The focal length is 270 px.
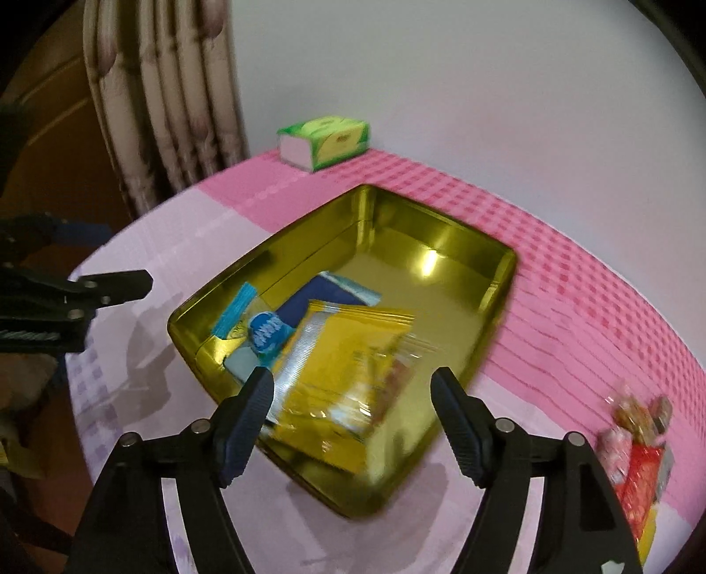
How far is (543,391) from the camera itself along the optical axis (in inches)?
6.64

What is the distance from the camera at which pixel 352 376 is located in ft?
0.457

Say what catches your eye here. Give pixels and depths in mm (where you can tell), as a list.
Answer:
- green tissue box (326,141): 358 mm
- gold tin (308,252): 246 mm
- dark blue pack (304,300)
- yellow snack pack (348,375): 139 mm
- blue-and-white pack (264,331): 158 mm

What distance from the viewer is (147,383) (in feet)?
0.549

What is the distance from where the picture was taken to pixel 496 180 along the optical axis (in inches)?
13.70

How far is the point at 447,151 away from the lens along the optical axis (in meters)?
0.374

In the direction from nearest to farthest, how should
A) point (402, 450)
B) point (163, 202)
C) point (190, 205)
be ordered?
point (402, 450) → point (190, 205) → point (163, 202)

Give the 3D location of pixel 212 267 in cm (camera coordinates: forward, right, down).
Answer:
(25.0, -14.1, -3.2)

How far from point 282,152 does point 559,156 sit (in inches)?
16.97

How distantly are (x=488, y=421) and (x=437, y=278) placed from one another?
7.11 inches

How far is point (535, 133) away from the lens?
26.0 cm

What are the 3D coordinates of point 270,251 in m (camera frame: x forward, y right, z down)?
(0.207, -0.064, -0.038)

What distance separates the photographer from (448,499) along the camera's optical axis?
12.7 cm

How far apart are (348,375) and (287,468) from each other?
0.058 m

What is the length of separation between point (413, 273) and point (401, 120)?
1.043 feet

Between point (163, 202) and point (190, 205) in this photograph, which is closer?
point (190, 205)

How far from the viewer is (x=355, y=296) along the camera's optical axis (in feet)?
0.684

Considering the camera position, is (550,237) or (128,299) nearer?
(128,299)
